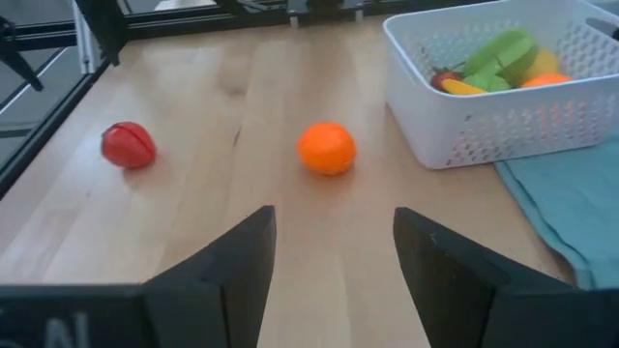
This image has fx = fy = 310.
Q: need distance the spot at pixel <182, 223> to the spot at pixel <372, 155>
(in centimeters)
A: 18.6 cm.
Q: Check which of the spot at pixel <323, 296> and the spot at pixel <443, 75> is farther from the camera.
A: The spot at pixel <443, 75>.
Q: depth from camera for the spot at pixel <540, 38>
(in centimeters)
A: 33.6 cm.
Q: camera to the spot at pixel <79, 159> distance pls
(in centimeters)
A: 34.1 cm.
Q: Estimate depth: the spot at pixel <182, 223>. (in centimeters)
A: 27.0 cm.
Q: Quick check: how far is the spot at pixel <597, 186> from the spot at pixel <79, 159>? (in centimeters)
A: 49.5 cm.
